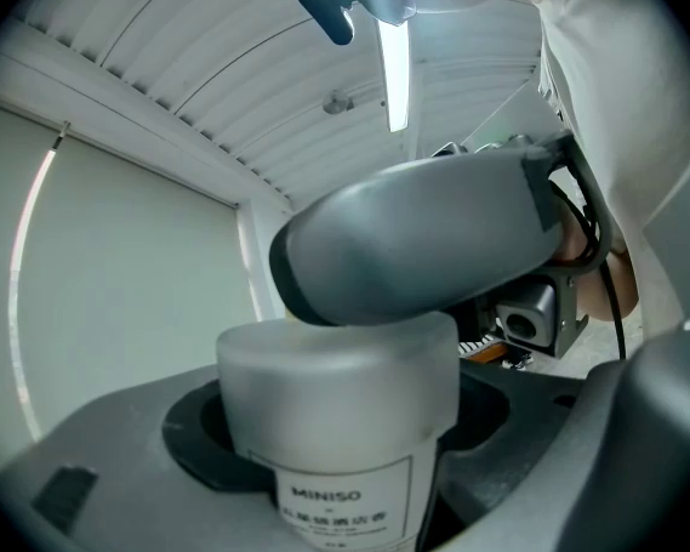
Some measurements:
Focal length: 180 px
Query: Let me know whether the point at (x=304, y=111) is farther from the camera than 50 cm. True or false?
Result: true
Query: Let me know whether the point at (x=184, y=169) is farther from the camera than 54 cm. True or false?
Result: true
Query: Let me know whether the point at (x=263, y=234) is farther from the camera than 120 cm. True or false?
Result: true
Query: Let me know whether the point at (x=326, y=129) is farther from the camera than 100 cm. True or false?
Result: true
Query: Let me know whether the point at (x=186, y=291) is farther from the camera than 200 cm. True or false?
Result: false
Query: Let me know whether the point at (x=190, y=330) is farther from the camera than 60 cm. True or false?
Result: true
